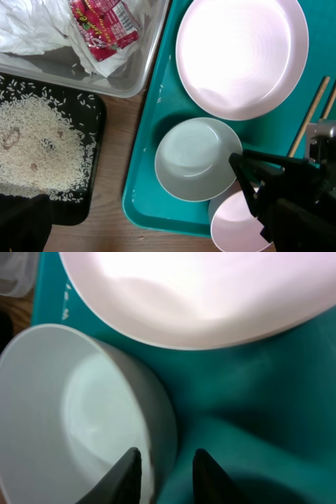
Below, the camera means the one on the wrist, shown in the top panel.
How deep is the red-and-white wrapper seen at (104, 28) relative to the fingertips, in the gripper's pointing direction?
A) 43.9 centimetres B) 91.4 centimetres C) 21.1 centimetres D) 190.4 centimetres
C
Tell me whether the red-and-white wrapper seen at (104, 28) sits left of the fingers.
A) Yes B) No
A
